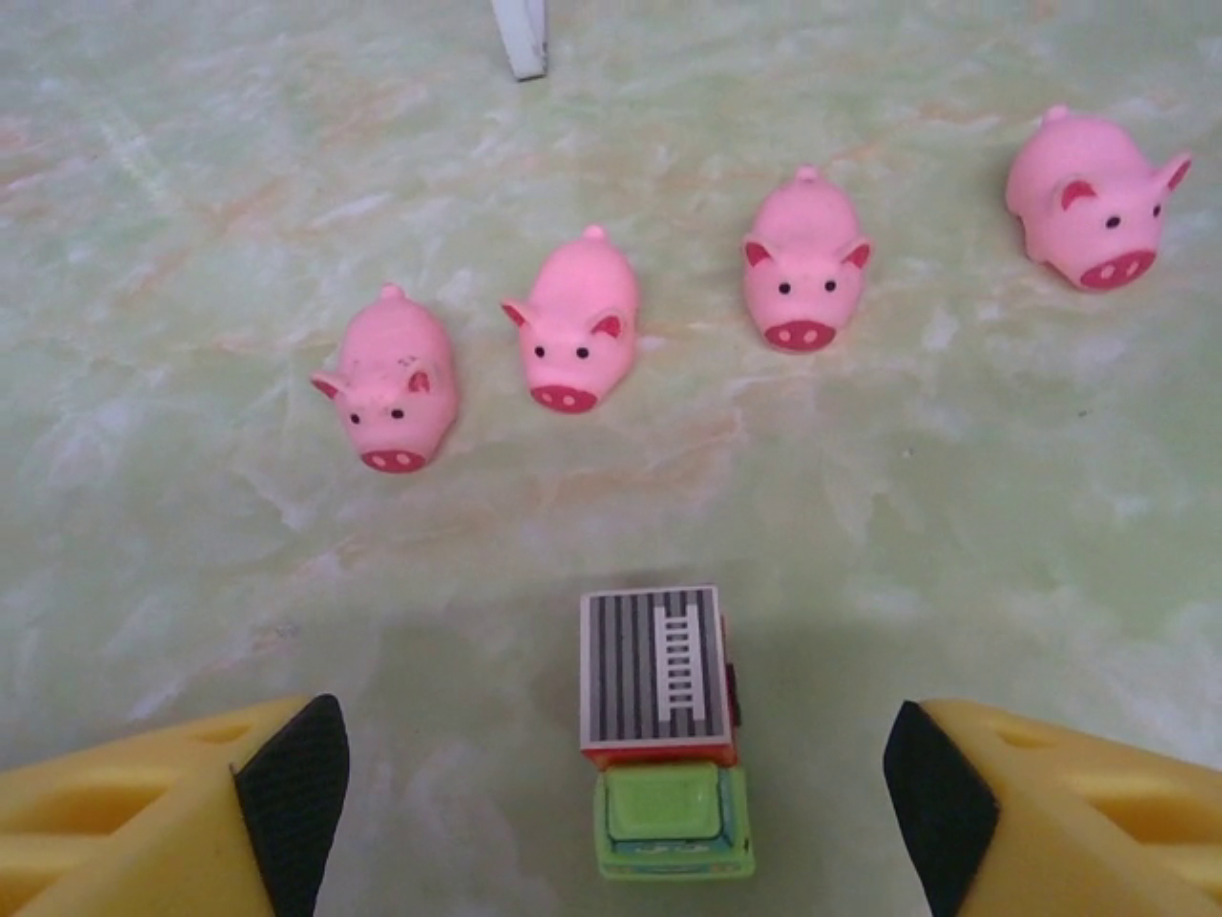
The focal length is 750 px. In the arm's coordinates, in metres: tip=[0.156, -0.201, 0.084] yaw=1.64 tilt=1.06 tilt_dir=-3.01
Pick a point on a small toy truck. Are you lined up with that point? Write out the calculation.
Small toy truck: pixel (659, 702)
Where the gripper would land if it went straight down: (646, 748)
Offset right in the picture ~ 0.003 m
Offset up in the picture ~ 0.008 m
Picture right, in the arm's axes = (cos(yaw), sin(yaw)) = (cos(1.64), sin(1.64)) = (-0.069, 0.998)
Picture up, in the arm's axes = (-sin(yaw), cos(yaw)) = (-0.998, -0.069)
Move = offset right * picture right + offset up * picture up = 0.003 * (-0.069, 0.998) + 0.008 * (-0.998, -0.069) = (-0.008, 0.002) m
New position = tip + move = (0.156, -0.201) + (-0.008, 0.002) = (0.148, -0.199) m
Length of the move = sqrt((-0.008)**2 + 0.002**2) = 0.008 m
Lined up (within 0.02 m)? 0.008 < 0.02, so yes
